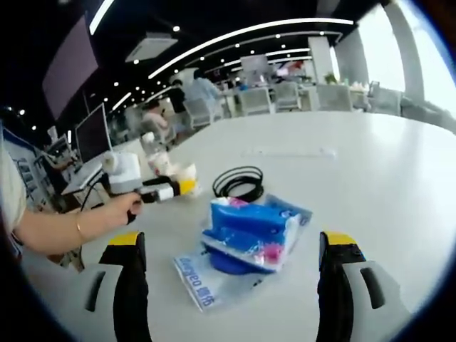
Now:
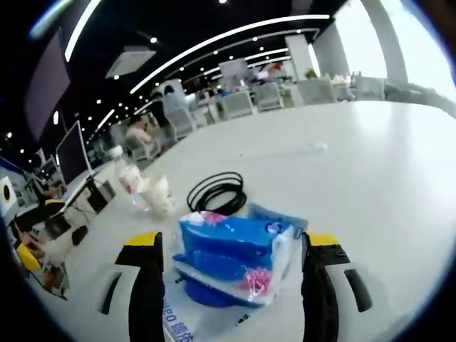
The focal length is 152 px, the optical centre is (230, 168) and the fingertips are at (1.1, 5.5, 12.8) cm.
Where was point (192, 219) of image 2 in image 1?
[220, 202]
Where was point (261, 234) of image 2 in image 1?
[276, 217]
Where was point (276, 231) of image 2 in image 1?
[287, 217]
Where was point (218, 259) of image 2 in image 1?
[240, 235]
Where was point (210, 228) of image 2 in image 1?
[235, 210]
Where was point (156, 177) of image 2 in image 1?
[185, 163]
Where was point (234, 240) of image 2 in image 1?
[255, 218]
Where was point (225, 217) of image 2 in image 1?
[247, 203]
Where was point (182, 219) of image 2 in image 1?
[212, 201]
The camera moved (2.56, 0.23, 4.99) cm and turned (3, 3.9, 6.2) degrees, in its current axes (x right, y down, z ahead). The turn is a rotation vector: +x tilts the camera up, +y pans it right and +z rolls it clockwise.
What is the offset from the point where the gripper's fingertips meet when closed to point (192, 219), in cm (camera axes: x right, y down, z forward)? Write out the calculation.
In image 1: (220, 202)
Lens distortion: too large to triangulate
Depth by eye ≈ 19.4 cm
Right of the camera ≈ -5.3 cm
Down from the camera ≈ 7.0 cm
Offset = (right, down, depth) − fingertips = (-5.3, 7.0, 19.4) − (1.1, 5.5, 12.8) = (-6.4, 1.5, 6.6) cm
Would closing now pinch that exact spot? no
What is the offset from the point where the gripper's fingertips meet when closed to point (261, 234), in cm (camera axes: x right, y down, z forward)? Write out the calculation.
In image 1: (276, 217)
Lens distortion: too large to triangulate
Depth by eye ≈ 14.4 cm
Right of the camera ≈ 3.1 cm
Down from the camera ≈ 6.8 cm
Offset = (right, down, depth) − fingertips = (3.1, 6.8, 14.4) − (1.1, 5.5, 12.8) = (2.0, 1.3, 1.6) cm
Would closing now pinch that exact spot? no
